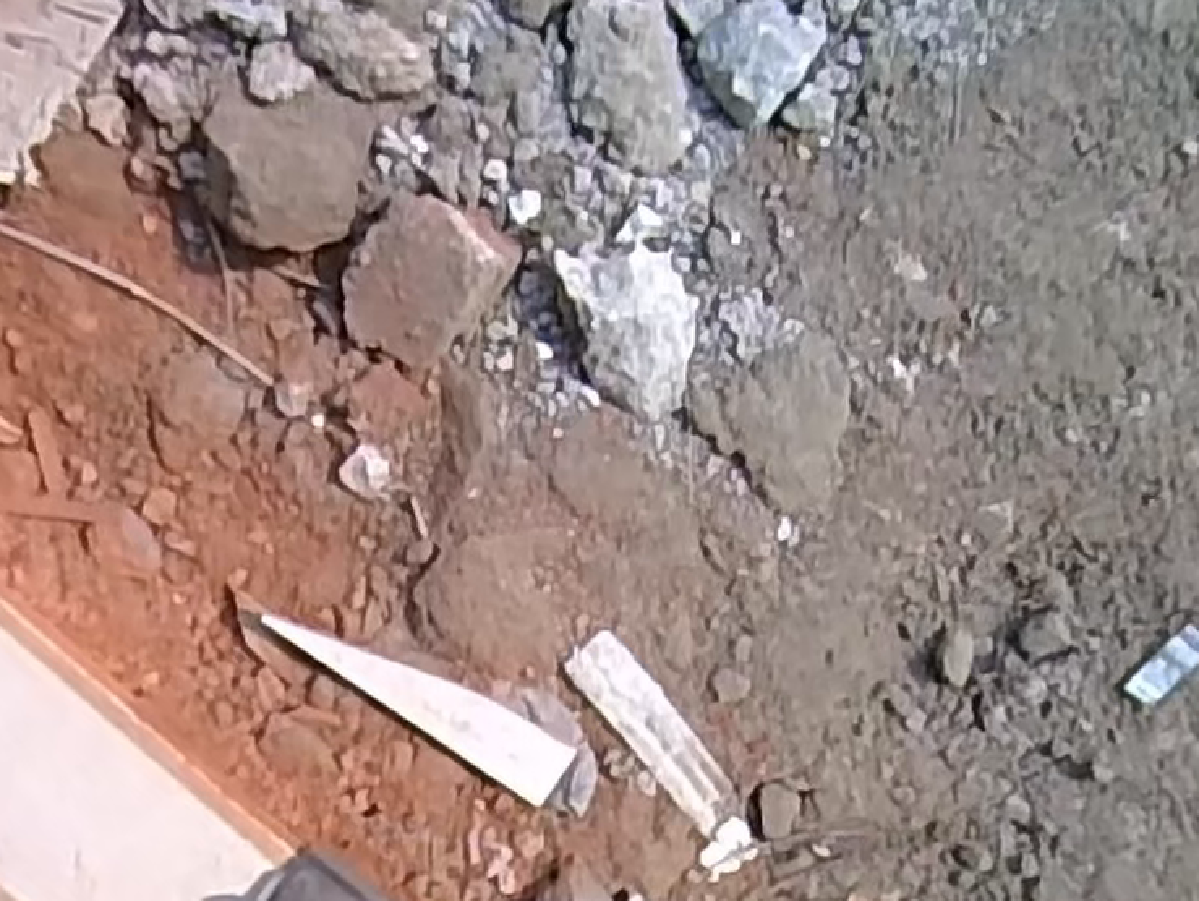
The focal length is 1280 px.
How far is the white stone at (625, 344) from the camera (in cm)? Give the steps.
Edges: (610, 251), (662, 420)
Physical size ~ 5.7 cm
Apparent size = sqrt((662 - 610)**2 + (420 - 251)**2) = 177 px
Depth = focal length * physical size / apparent size = 1280 * 5.7 / 177 = 41.2 cm
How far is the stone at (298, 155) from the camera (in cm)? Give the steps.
Edges: (201, 128), (374, 128)
Physical size ~ 5.7 cm
Apparent size = 374 - 201 = 173 px
Depth = focal length * physical size / apparent size = 1280 * 5.7 / 173 = 42.2 cm
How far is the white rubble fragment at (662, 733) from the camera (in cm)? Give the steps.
Edges: (582, 645), (729, 817)
Physical size ~ 7.7 cm
Apparent size = sqrt((729 - 582)**2 + (817 - 645)**2) = 226 px
Depth = focal length * physical size / apparent size = 1280 * 7.7 / 226 = 43.6 cm
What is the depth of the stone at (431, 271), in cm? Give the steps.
Edges: (473, 210), (369, 348)
Physical size ~ 5.8 cm
Apparent size = sqrt((473 - 369)**2 + (348 - 210)**2) = 173 px
Depth = focal length * physical size / apparent size = 1280 * 5.8 / 173 = 42.9 cm
